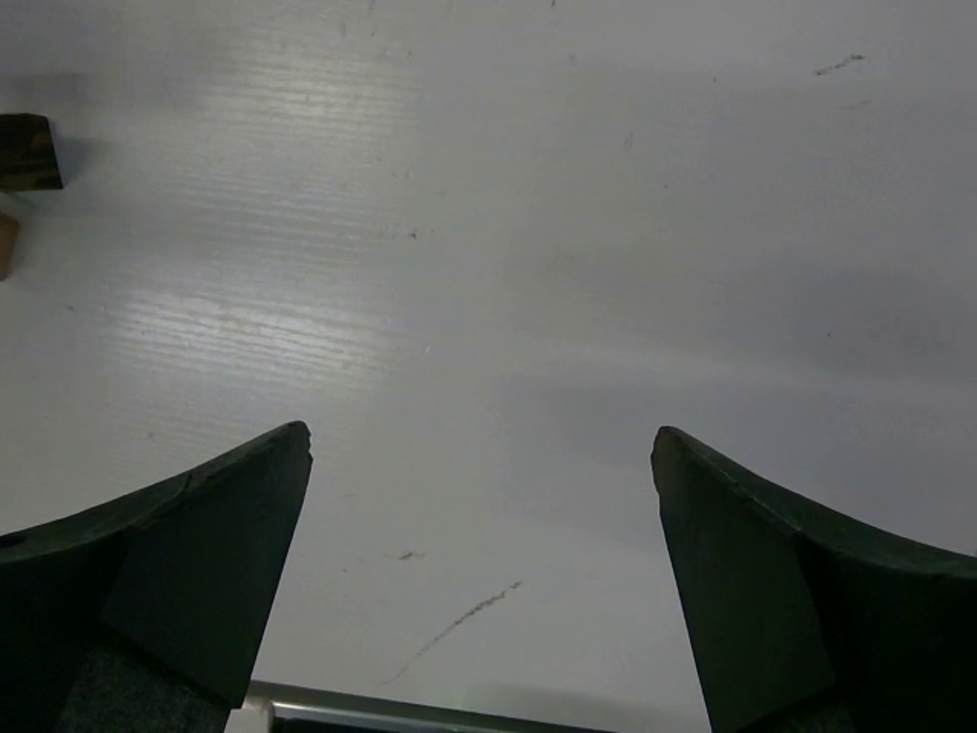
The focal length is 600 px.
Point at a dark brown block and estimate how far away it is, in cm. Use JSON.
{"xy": [28, 164], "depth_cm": 23.9}
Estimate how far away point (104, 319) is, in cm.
27.2
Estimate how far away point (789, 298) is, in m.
0.253
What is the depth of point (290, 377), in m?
0.275
